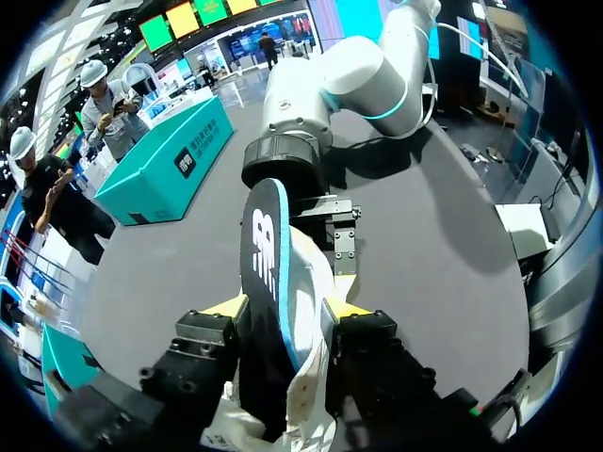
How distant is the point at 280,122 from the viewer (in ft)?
0.69

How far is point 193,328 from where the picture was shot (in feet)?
0.23

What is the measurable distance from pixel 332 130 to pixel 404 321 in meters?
0.43

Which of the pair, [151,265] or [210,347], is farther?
[151,265]

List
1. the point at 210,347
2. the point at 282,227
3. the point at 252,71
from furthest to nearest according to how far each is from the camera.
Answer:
the point at 252,71 > the point at 282,227 > the point at 210,347

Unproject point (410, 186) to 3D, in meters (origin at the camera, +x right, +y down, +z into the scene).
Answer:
(0.189, -0.063, 0.283)

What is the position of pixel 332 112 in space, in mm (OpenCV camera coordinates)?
(57, -172, 265)

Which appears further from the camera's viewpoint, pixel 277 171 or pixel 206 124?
pixel 206 124

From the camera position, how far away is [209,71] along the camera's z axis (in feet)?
14.66

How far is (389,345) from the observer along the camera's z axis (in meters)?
0.07

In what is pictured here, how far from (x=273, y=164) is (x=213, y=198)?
280 millimetres

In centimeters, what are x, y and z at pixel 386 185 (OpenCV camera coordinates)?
(15.0, -6.4, 29.7)

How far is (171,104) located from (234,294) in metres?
5.50

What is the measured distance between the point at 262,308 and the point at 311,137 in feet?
0.59

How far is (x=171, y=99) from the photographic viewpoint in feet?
11.62

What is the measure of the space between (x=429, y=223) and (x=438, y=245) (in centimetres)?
3.6

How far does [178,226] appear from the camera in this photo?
0.36 metres

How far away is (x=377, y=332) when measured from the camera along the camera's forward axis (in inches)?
2.91

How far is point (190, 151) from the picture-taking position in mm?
388

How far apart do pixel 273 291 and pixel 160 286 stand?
0.981 feet

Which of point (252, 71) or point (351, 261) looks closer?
point (351, 261)

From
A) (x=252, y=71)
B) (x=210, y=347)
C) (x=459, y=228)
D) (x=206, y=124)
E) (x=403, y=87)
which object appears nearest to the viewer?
(x=210, y=347)

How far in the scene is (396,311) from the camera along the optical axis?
187 mm
